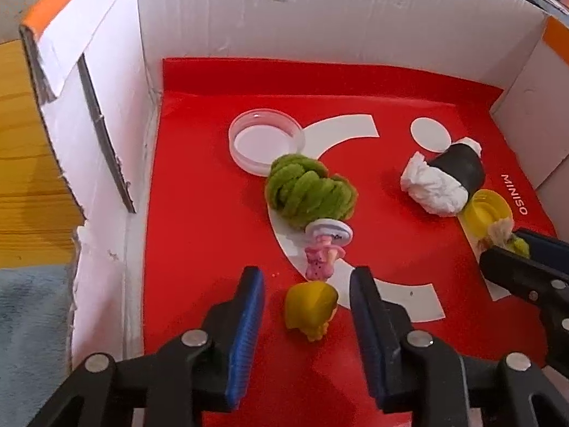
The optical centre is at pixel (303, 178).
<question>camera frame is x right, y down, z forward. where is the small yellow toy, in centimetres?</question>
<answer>(0.2, 4.5, 12.1)</answer>
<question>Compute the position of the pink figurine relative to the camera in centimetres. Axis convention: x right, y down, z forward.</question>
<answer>(0.8, 2.4, 13.7)</answer>
